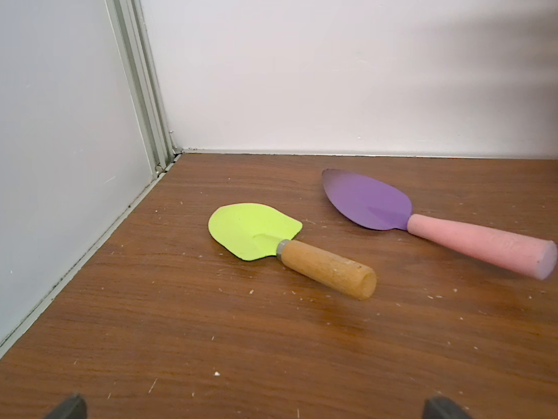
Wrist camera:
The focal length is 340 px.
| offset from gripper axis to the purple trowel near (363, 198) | 0.12 m to the right and 0.06 m down. |
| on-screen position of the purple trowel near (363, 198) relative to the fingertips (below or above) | Above. |
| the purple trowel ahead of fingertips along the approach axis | 0.26 m. |
